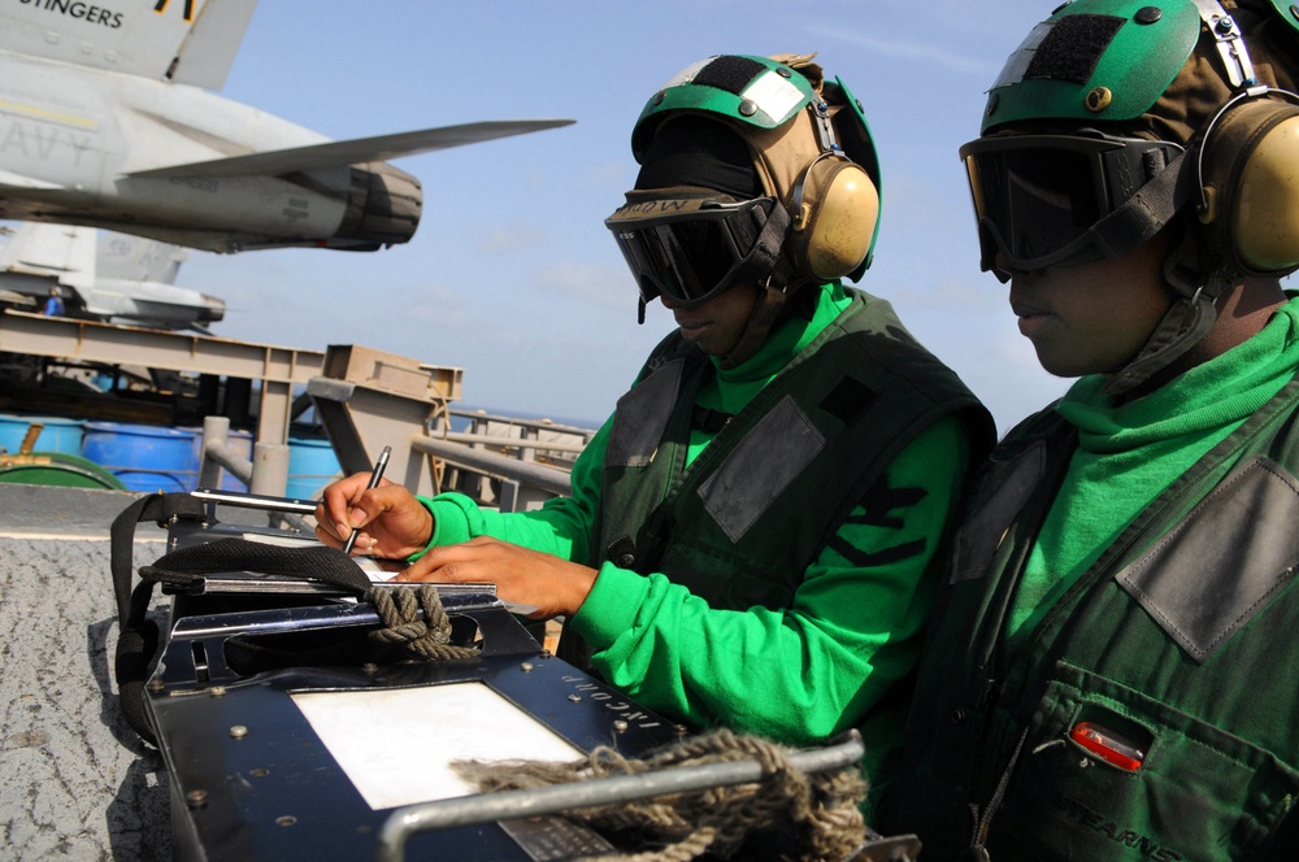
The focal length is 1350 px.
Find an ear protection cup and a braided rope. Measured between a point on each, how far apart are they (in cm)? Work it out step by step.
Ear protection cup: at (832, 217), depth ≈ 140.4 cm
Braided rope: at (411, 623), depth ≈ 105.5 cm
Difference in the image plane ≈ 53.1 cm
Depth difference = 140.4 - 105.5 = 34.9 cm
Straight-line distance = √(difference in the image plane² + depth difference²) = √(53.1² + 34.9²) = 63.5 cm
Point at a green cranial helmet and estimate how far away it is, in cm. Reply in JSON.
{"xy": [787, 151], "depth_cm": 144.9}
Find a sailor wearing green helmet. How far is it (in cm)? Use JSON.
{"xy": [739, 439], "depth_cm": 142.6}
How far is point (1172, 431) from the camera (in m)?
1.15
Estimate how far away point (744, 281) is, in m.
1.42
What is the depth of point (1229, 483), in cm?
109.2
